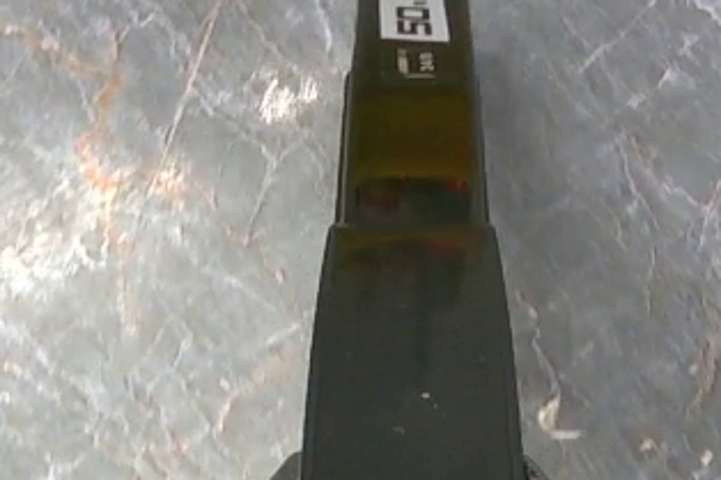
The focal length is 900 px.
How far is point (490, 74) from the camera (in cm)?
22.3
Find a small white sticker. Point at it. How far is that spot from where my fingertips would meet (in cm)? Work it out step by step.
Where the fingertips would meet: at (411, 476), depth ≈ 14.9 cm
Small white sticker: at (407, 19), depth ≈ 17.4 cm
Ahead = object depth - fingertip depth = 17.4 - 14.9 = 2.5 cm
Right of the fingertips ≈ -0.1 cm
Down from the fingertips ≈ -8.5 cm
Straight-line distance = sqrt(ahead^2 + right^2 + down^2) = sqrt(2.5^2 + (-0.1)^2 + (-8.5)^2) = 8.9 cm
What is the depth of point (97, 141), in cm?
22.8
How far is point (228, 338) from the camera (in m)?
0.232
